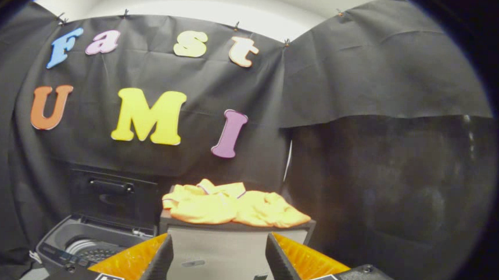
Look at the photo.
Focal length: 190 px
From the viewpoint of this photo, the round perforated drum at [94, 251] is 37.1 cm away.
Relative to the camera, the spot at [145, 202] sits at a depth of 54.0 cm.
For the spot at [271, 92] versus the spot at [87, 116], the deeper object is the spot at [271, 92].
The distance between the lens and the spot at [290, 73] is 109.2 cm.
